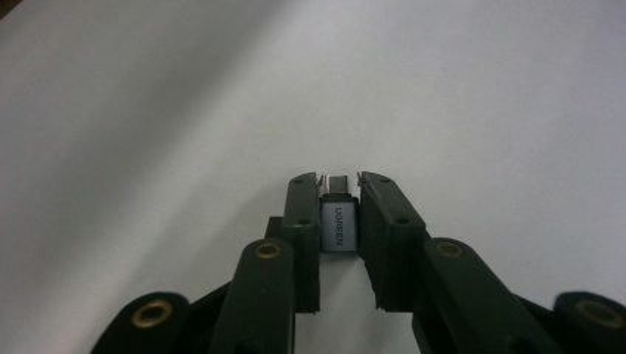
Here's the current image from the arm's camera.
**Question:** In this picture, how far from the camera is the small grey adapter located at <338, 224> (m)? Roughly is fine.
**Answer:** 0.09 m

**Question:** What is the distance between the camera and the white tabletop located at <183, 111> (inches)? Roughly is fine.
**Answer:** 5 in

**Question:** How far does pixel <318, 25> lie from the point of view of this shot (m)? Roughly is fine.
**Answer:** 0.14 m

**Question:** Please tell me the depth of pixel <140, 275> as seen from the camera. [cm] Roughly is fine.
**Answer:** 11 cm

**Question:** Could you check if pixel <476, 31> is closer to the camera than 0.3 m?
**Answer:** yep

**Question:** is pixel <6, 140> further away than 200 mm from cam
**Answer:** nope

